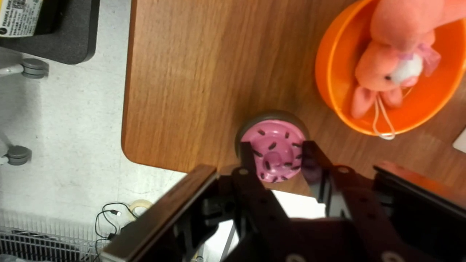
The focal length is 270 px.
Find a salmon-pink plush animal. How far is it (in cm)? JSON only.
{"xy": [400, 55], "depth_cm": 13.8}
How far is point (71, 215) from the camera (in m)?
1.135
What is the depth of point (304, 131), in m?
0.171
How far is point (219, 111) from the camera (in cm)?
19.9
